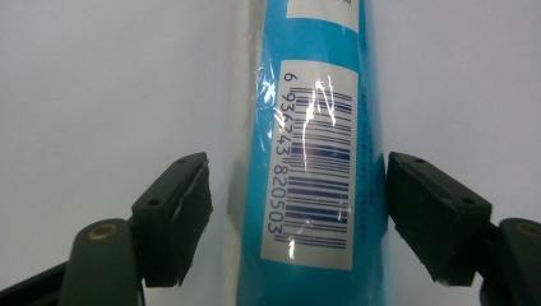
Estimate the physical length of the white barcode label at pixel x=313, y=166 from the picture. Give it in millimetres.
57 millimetres
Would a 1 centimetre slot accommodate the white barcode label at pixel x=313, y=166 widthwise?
no
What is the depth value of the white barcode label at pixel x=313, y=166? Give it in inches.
3.0 inches
